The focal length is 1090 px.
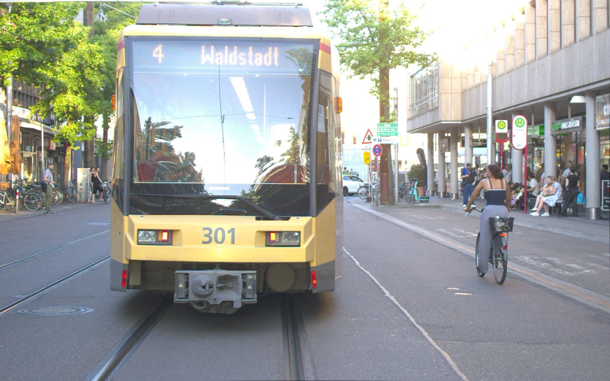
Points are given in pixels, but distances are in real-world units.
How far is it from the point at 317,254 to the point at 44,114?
144 feet

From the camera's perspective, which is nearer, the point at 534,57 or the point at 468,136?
the point at 534,57

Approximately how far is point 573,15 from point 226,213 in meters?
26.2

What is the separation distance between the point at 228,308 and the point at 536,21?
103 feet

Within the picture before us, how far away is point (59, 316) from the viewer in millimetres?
11699

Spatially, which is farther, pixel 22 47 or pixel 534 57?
pixel 534 57

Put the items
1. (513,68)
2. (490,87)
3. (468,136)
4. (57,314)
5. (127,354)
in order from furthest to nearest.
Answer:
(468,136), (490,87), (513,68), (57,314), (127,354)

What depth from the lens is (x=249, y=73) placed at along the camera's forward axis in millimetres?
10670

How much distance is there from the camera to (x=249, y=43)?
1056 centimetres

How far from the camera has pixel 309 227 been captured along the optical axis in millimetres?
10107

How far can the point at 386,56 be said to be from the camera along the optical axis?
49364mm

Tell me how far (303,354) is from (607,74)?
2312cm

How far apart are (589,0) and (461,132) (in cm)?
2539

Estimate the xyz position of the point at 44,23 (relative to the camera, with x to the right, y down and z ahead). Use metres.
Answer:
(-8.40, -5.26, 35.31)

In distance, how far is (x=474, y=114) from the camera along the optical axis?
51892 millimetres

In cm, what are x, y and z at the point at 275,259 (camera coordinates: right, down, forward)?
(-25, 66, 993)

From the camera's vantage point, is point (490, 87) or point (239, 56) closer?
point (239, 56)

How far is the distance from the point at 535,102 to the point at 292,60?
98.6 ft

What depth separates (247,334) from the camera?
10.4 meters

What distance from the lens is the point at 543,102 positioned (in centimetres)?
3842

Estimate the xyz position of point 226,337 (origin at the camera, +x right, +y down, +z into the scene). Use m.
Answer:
(-0.71, 1.39, 10.10)

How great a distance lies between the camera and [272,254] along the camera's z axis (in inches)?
391

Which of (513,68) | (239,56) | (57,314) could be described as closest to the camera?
(239,56)
